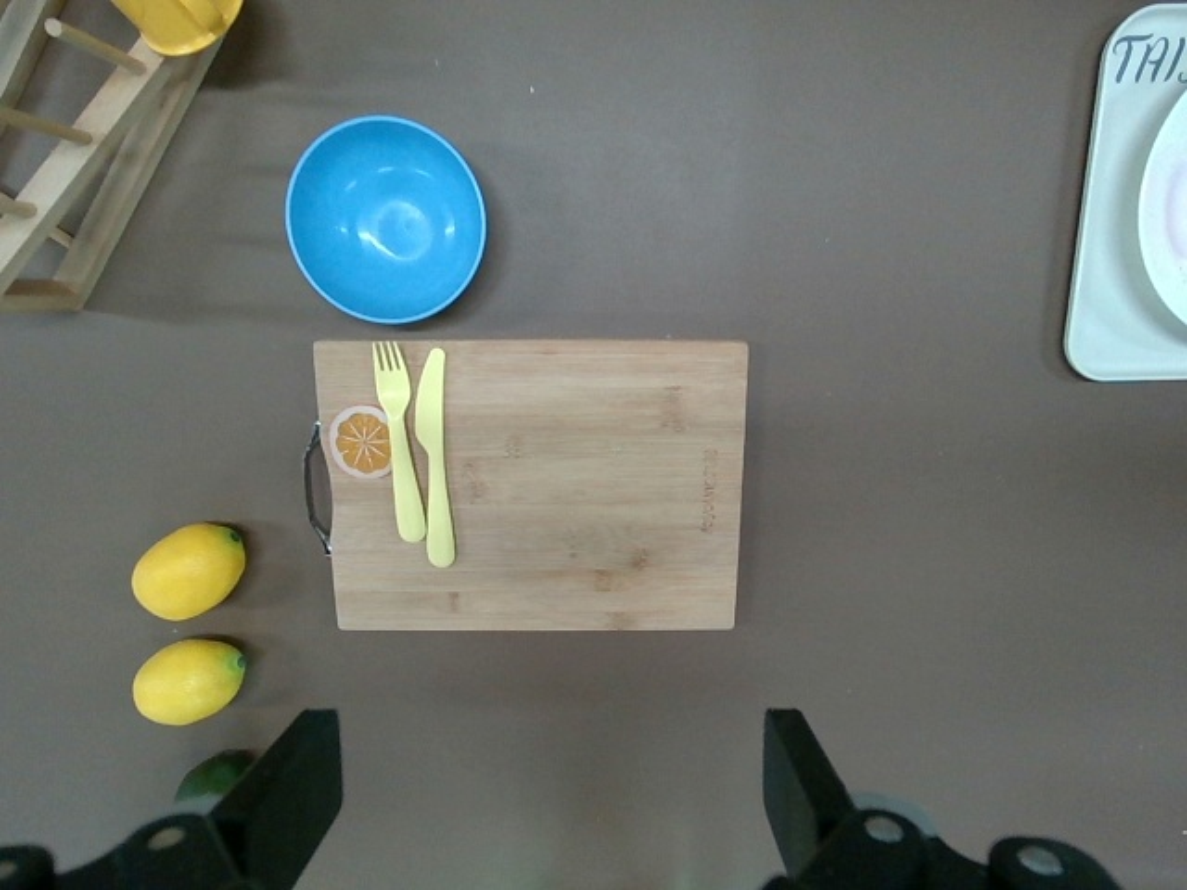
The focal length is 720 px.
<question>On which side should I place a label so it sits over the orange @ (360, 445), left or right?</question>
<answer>Left.</answer>
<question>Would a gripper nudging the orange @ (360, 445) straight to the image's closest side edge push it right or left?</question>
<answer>Left.</answer>
